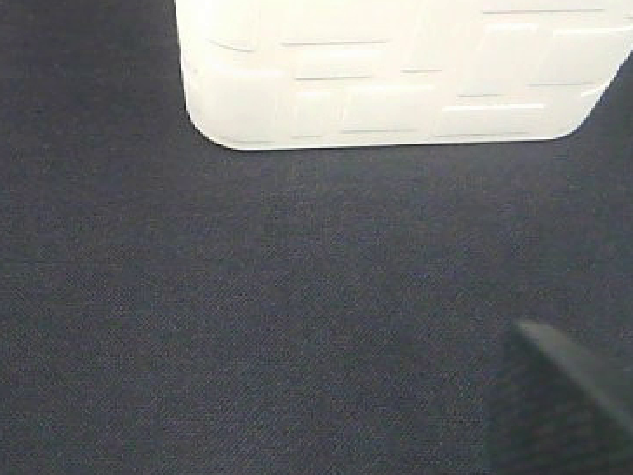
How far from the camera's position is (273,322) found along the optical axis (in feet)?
1.190

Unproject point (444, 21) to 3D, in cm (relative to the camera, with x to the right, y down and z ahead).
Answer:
(5.1, -8.6, 34.5)

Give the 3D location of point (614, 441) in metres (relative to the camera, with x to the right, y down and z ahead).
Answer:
(0.029, 0.020, 0.092)

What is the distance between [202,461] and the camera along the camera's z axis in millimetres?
328

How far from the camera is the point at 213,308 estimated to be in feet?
1.189

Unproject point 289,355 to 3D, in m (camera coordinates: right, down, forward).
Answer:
(-0.011, 0.047, 0.356)

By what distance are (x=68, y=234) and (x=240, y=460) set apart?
0.401ft

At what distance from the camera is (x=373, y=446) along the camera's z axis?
341 mm

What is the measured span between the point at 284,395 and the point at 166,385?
0.152 ft

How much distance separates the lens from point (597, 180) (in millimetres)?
427

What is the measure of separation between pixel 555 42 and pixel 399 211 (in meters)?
0.099

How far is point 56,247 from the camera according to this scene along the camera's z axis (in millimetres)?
368

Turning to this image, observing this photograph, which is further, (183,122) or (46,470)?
(183,122)

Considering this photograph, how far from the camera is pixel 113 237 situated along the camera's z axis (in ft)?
1.230

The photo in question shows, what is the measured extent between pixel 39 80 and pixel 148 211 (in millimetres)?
97

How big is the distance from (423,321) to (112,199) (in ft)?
0.478

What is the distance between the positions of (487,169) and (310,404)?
149 mm

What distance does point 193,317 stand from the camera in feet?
1.178

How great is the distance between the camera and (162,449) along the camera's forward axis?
0.328 metres
